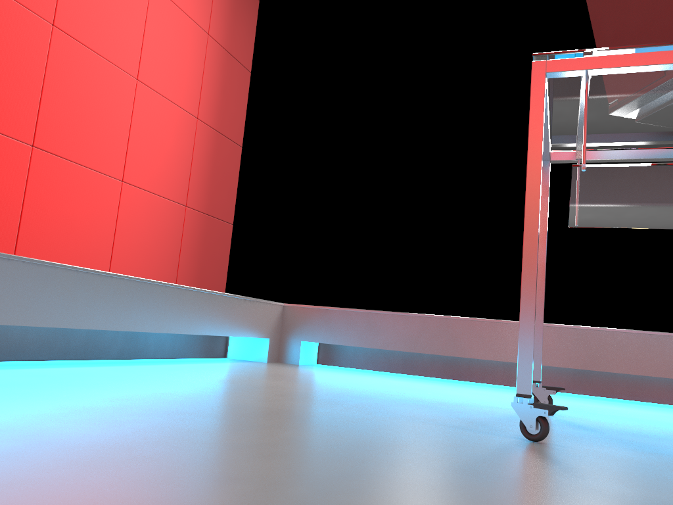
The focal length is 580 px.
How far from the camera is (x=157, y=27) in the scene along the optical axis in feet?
9.50

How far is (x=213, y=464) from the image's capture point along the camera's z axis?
24.3 inches

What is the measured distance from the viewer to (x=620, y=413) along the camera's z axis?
5.27 ft

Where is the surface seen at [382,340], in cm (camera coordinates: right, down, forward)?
(18, 35, 235)

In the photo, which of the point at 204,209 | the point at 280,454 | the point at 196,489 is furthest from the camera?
the point at 204,209

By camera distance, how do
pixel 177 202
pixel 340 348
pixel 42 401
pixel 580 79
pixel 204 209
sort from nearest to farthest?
pixel 42 401
pixel 580 79
pixel 340 348
pixel 177 202
pixel 204 209

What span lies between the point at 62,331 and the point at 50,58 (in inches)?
48.7

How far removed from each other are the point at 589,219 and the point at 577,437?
56 cm

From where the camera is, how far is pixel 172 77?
3.02 m

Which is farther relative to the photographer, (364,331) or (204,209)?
(204,209)

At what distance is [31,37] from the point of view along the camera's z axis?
2224 millimetres

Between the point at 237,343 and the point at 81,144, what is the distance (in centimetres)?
107

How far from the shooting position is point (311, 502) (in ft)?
1.68

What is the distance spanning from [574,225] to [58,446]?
1282 millimetres

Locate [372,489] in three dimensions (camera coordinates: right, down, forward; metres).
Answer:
(0.04, 0.23, 0.58)

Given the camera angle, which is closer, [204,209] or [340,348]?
[340,348]

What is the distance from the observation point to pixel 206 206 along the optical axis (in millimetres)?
3343

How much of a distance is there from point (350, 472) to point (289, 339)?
1868 millimetres

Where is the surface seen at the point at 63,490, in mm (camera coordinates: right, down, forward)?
(-226, 197, 482)

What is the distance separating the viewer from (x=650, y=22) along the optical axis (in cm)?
117

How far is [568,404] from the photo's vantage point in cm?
175

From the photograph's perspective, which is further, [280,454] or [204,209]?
[204,209]

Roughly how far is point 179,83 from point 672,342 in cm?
255
